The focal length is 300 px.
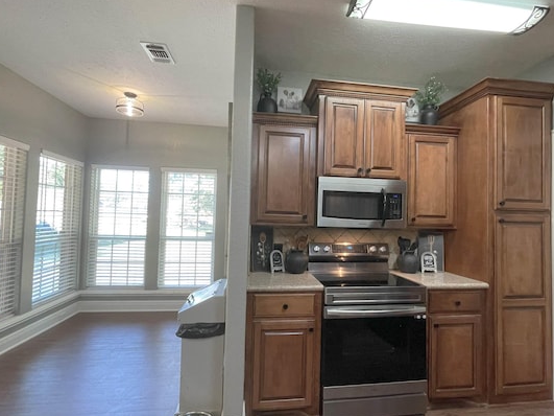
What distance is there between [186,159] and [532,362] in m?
4.56

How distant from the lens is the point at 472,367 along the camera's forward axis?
2.16 metres

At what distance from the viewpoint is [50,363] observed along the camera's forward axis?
2907 millimetres

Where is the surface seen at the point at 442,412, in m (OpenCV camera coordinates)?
(1.22, 1.50, 2.13)

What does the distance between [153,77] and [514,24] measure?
3114 millimetres

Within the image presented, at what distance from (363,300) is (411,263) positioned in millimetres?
809

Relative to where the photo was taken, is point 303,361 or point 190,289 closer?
point 303,361

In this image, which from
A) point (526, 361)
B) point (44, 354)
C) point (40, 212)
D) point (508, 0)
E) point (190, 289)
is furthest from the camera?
point (190, 289)

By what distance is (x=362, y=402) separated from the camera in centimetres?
204

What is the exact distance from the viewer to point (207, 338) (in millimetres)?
2075

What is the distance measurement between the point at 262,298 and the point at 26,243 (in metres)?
3.09

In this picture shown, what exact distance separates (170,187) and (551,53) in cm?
460

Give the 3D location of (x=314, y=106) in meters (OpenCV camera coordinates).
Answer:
(0.33, -0.88, 2.58)

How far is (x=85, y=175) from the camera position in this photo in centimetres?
452

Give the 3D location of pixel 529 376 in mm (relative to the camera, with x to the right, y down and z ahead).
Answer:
(1928, 1285, 2184)

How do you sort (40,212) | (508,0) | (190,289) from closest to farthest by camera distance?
1. (508,0)
2. (40,212)
3. (190,289)

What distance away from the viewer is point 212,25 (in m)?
2.23

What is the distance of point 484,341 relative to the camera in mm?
2180

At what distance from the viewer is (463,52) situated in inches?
94.4

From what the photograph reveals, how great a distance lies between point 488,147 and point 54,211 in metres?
4.85

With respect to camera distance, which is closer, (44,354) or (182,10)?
(182,10)

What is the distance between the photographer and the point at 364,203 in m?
2.49

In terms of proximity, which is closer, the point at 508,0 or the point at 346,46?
the point at 508,0
